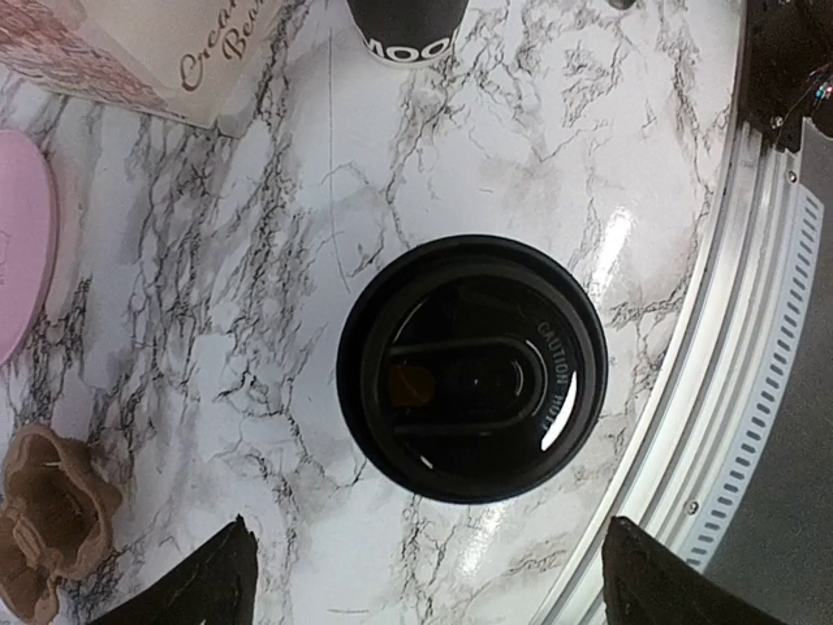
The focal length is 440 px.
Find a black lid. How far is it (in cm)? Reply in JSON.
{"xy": [473, 352], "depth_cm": 12.5}
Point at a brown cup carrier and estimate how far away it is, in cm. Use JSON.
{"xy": [73, 547], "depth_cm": 22.1}
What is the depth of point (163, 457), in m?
0.249
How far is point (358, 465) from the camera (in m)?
0.252
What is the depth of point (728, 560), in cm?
26.0
